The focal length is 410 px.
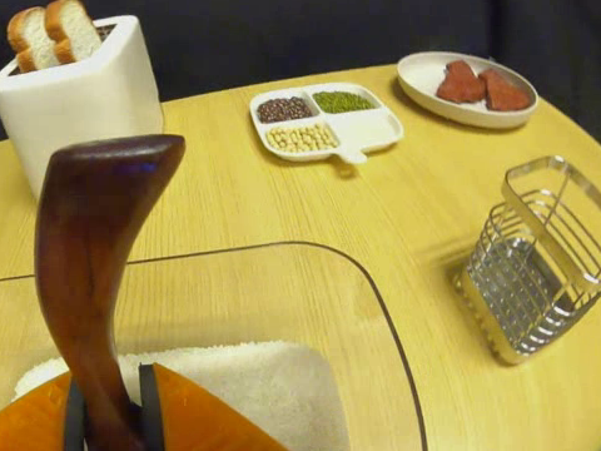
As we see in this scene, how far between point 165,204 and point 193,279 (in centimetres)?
10.8

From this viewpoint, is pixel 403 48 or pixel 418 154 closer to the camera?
pixel 418 154

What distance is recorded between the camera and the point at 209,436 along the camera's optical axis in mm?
95

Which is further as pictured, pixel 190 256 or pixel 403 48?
pixel 403 48

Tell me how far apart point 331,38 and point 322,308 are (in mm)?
567

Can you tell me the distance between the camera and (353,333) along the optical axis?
26.8cm

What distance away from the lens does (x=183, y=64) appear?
589 millimetres

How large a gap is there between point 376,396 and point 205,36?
1.967 feet

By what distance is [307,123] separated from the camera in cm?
44.7

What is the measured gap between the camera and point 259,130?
43.2 centimetres

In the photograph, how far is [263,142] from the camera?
16.27 inches

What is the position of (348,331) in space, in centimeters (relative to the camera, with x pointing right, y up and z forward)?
(3.8, -7.9, 26.9)

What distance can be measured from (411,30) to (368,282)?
63.7cm

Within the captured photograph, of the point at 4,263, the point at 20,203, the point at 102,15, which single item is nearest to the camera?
the point at 4,263

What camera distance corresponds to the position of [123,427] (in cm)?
10.1

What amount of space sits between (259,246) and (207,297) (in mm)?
67

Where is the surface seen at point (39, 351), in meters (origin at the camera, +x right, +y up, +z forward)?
(-0.178, -0.112, 0.235)

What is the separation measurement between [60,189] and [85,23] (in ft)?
1.062

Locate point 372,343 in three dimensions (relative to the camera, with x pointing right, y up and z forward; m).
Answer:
(0.056, -0.088, 0.263)

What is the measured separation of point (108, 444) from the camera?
97mm

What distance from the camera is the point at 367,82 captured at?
1.803ft

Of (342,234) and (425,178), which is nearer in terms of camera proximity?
(342,234)

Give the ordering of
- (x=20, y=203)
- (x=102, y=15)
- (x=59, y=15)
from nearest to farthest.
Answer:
1. (x=59, y=15)
2. (x=20, y=203)
3. (x=102, y=15)
